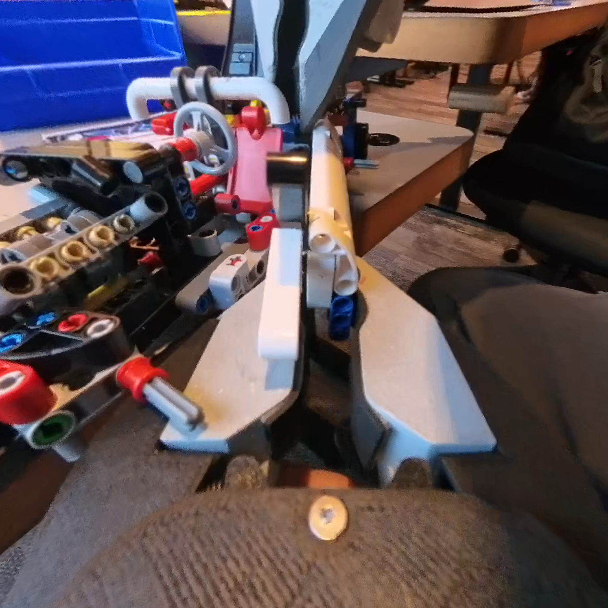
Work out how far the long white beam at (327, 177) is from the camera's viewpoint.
~11.5 cm.

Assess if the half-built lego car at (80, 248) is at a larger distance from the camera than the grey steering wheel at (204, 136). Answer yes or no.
No.

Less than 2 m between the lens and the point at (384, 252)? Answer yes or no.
Yes.

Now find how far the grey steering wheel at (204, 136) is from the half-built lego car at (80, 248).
~6.6 cm.

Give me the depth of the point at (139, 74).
~34.5 cm.

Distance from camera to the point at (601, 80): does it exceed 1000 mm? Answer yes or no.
No.

